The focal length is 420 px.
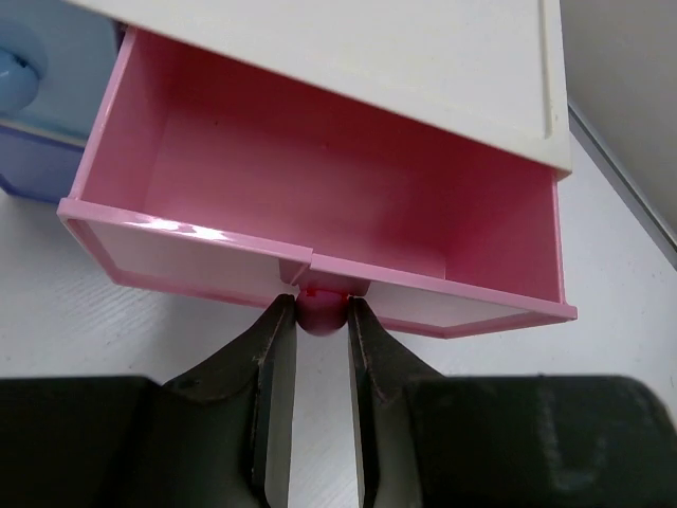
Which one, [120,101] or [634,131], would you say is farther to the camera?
[634,131]

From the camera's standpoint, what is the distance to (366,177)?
203 mm

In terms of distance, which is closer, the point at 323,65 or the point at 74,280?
the point at 323,65

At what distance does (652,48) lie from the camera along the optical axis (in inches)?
14.95

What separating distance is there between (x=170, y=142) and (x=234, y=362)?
0.12 meters

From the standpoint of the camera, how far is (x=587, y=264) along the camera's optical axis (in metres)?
0.37

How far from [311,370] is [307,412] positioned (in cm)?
2.4

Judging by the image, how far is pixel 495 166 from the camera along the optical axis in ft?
0.61

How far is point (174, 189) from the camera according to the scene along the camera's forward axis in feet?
0.57

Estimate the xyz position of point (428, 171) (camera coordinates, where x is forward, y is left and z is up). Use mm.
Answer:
(214, -45, 46)

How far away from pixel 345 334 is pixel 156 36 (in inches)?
7.64

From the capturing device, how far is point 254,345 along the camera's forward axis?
9.7 centimetres

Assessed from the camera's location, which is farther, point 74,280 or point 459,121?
point 74,280

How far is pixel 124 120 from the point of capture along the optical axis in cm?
12.0

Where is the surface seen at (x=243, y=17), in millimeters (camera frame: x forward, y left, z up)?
(115, 27, 68)

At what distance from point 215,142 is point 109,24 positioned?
0.08 metres

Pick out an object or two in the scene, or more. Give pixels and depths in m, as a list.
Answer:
- pale blue drawer (42, 85): 0.133 m
- small rounded pink knob (321, 312): 0.139 m
- glossy pink plastic drawer (317, 191): 0.193 m

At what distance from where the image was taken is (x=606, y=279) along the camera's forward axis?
37.2 centimetres
